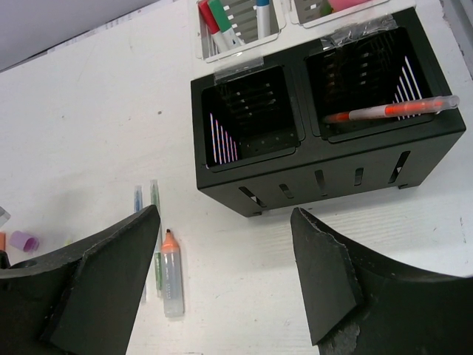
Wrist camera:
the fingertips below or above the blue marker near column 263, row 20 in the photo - below
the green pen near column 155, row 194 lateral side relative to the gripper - left
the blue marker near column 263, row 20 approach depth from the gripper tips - 8.7 in
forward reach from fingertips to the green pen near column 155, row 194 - 6.2 in
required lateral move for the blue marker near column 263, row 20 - right
